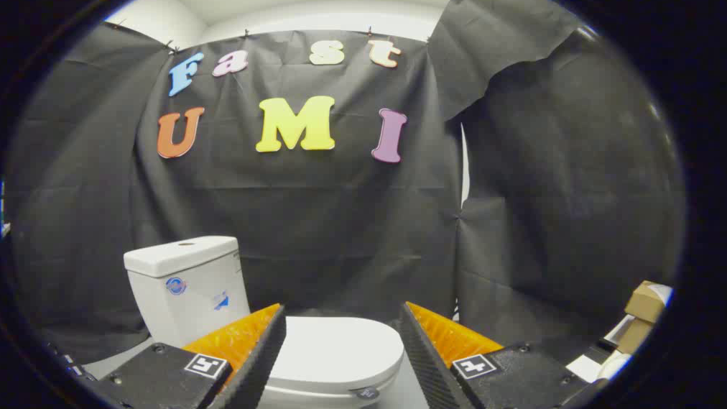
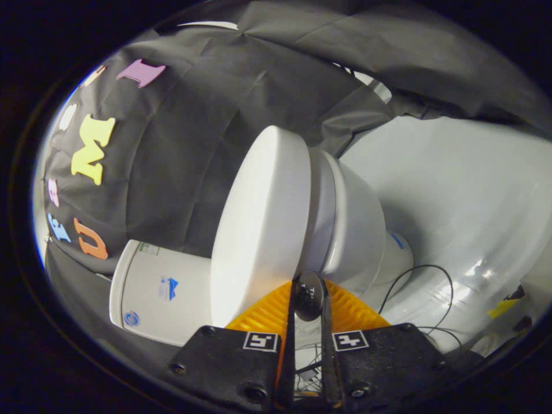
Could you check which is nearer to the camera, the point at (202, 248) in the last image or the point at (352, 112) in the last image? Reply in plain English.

Looking at the point at (202, 248) in the last image and the point at (352, 112) in the last image, the camera sits closer to the point at (352, 112) in the last image.

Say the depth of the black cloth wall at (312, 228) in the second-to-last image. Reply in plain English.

Relative to the camera, the black cloth wall at (312, 228) in the second-to-last image sits at a depth of 112.2 centimeters.

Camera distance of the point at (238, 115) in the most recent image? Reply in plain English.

The point at (238, 115) in the most recent image is at a depth of 79.9 centimeters.

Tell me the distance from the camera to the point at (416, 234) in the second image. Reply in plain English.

The range from the camera to the point at (416, 234) in the second image is 40.1 centimeters.

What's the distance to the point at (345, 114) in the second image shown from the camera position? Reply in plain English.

From where the picture was taken, the point at (345, 114) in the second image shown is about 80.0 centimeters away.

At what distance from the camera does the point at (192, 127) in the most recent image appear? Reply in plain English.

Measured from the camera, the point at (192, 127) in the most recent image is 75.6 centimeters away.

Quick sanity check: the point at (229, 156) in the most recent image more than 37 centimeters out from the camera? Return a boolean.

true

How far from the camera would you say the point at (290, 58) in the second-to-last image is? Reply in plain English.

In camera coordinates, the point at (290, 58) in the second-to-last image has a depth of 101.6 centimeters.

